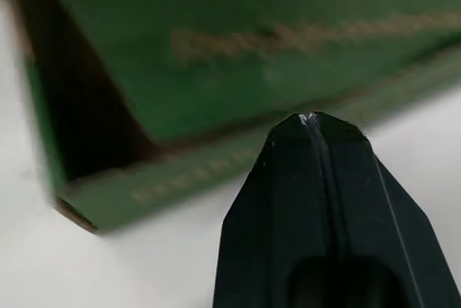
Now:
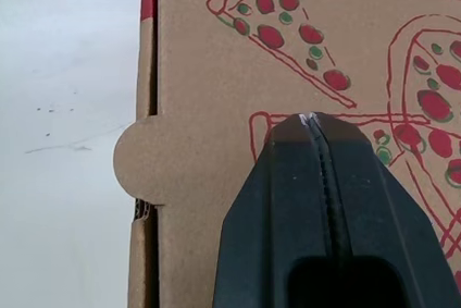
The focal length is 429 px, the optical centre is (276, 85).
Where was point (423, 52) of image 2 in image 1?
out of view
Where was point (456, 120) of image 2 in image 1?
out of view
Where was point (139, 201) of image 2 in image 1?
on the gripper
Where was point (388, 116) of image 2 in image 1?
out of view
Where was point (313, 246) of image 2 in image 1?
on the gripper
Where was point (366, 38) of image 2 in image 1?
out of view
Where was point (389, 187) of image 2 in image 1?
on the gripper
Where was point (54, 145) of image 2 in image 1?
out of view
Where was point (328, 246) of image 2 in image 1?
on the gripper
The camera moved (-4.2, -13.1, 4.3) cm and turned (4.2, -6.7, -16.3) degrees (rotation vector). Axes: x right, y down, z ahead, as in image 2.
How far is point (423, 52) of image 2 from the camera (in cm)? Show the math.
In image 1: out of view, so can't triangulate
Estimated depth: about 13.6 cm
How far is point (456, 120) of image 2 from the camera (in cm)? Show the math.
In image 1: out of view, so can't triangulate
Estimated depth: about 12.5 cm
